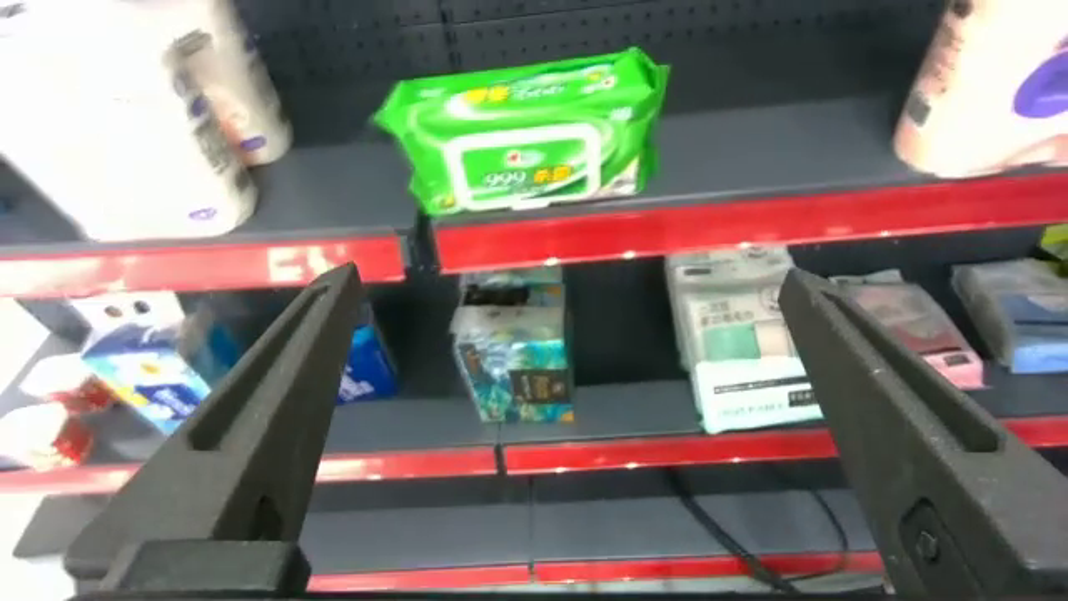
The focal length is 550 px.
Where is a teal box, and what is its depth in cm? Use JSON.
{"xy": [161, 361], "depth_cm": 70.2}
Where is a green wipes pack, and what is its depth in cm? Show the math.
Pixel: (524, 136)
Opposite edges: (406, 153), (654, 118)
Apparent size = sqrt((654 - 406)^2 + (153 - 118)^2) = 250 px
True size: about 18.8 cm
Depth = focal length * true size / apparent size = 550 * 18.8 / 250 = 41.4 cm
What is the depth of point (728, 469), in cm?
110.0
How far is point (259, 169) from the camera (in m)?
0.552
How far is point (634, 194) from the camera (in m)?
0.466
